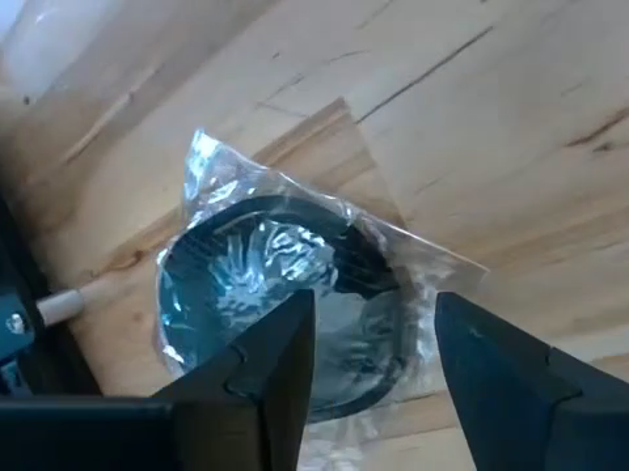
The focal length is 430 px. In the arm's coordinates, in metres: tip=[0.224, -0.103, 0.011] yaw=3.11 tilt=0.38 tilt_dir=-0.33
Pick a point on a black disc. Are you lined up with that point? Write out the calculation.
Black disc: pixel (350, 332)
Spot straight below the gripper: (384, 296)
Error right in the image ≈ -0.009 m
Error up in the image ≈ -0.011 m
Image right, in the arm's axes = (cos(yaw), sin(yaw)) = (cos(3.11), sin(3.11)) = (-1.000, 0.032)
Image up, in the arm's axes = (-sin(yaw), cos(yaw)) = (-0.032, -1.000)
Move = error right × image right + error up × image up = -0.009 × (-1.000, 0.032) + (-0.011) × (-0.032, -1.000) = (0.009, 0.011) m
Target = tip + move = (0.224, -0.103) + (0.009, 0.011) = (0.233, -0.092) m
Distance to move = √(0.009² + 0.011²) = 0.014 m
Lined up (within 0.02 m)? 0.014 < 0.02, so yes
